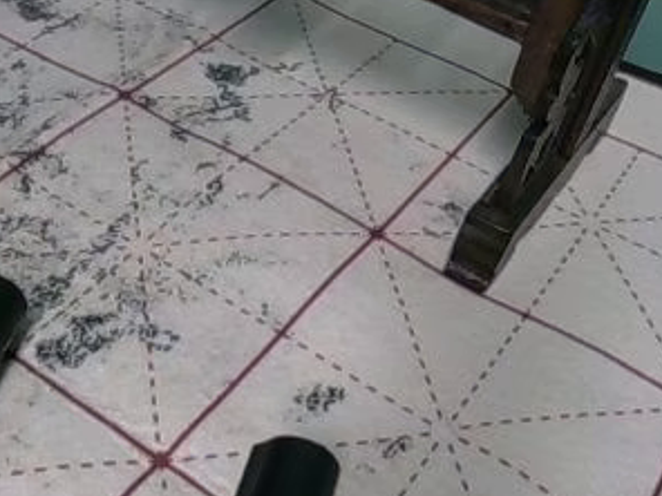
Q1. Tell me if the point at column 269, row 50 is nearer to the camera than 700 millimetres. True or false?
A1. True

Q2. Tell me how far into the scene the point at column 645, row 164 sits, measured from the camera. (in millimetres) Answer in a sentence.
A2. The camera is 310 millimetres from the point at column 645, row 164.

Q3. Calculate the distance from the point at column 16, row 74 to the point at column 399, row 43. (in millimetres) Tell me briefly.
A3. approx 142 millimetres

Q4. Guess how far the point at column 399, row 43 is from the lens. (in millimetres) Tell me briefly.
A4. 344 millimetres from the camera.

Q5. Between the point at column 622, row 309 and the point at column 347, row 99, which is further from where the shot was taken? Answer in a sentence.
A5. That would be the point at column 347, row 99.

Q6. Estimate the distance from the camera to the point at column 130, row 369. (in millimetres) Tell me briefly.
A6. Close to 217 millimetres.

